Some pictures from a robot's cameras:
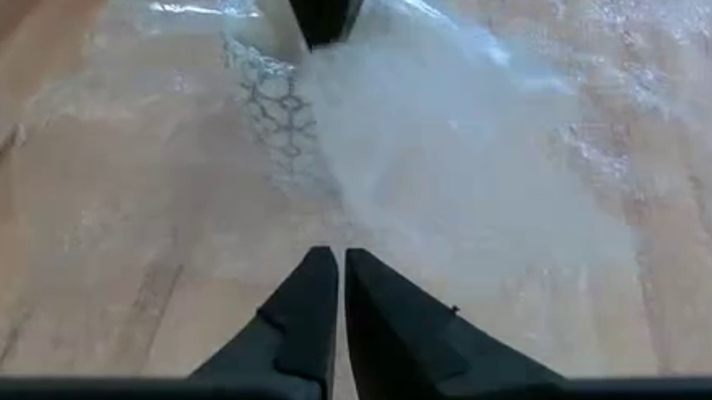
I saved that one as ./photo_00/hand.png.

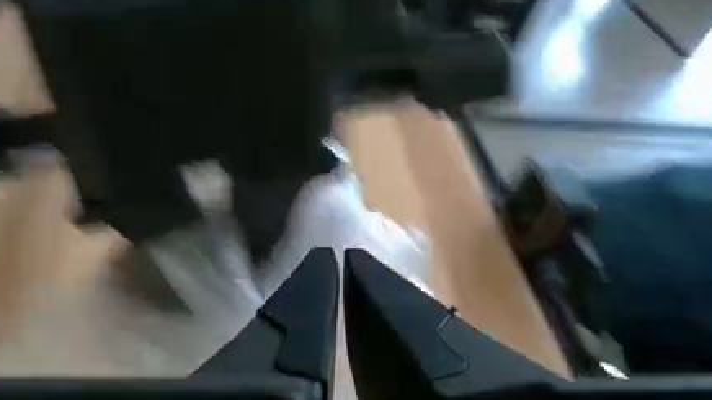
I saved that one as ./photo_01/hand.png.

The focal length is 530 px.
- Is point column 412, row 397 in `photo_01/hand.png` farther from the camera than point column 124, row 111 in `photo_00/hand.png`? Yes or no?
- no
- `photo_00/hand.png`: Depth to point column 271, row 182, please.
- 32.2 cm
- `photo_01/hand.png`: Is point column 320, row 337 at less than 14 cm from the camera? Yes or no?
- yes
